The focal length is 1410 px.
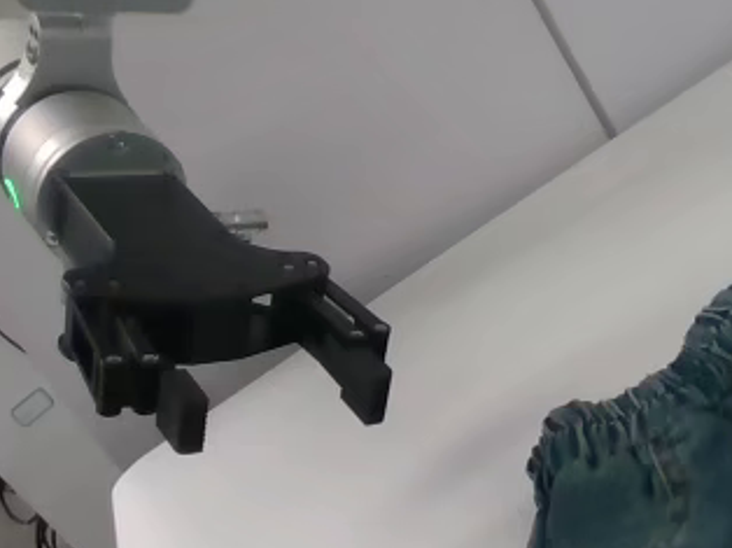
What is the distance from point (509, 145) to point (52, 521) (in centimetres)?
106.7

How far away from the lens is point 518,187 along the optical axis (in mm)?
965

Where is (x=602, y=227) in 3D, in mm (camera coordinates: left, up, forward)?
(-139, 28, 825)

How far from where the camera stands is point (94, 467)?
1.80 meters

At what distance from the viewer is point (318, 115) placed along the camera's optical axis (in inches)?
36.34

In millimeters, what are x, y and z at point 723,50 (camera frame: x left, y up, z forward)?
(-249, 157, 968)

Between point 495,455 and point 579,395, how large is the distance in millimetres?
48

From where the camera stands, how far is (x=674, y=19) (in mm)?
955

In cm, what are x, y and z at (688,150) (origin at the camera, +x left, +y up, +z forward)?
(-19.7, 7.6, 85.1)

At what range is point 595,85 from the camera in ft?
3.14

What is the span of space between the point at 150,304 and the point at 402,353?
0.36 meters

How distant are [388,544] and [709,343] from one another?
0.596ft

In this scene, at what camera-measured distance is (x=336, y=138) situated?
0.93 metres

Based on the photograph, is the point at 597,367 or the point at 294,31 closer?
the point at 597,367

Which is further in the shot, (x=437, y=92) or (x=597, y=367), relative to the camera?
(x=437, y=92)

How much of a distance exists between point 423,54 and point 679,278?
29.5 cm

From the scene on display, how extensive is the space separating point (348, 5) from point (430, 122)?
0.308 feet

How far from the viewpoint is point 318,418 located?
0.82 metres

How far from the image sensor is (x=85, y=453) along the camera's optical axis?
1.80 meters

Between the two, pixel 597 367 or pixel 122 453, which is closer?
pixel 597 367

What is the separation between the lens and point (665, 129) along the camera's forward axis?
91.0 cm
